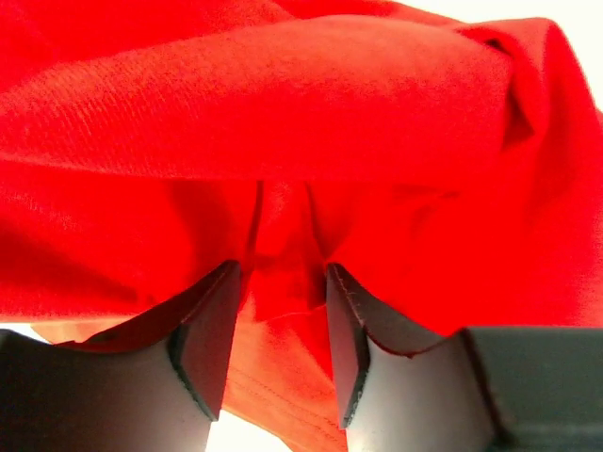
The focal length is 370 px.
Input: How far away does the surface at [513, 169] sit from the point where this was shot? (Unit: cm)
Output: 12.4 cm
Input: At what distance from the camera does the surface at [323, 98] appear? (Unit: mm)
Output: 86 mm
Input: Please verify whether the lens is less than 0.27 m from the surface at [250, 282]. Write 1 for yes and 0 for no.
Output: 1
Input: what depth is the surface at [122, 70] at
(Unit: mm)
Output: 79 mm
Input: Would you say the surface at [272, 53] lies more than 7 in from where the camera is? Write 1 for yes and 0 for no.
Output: 0
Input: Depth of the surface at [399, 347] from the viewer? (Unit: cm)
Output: 6.7 cm
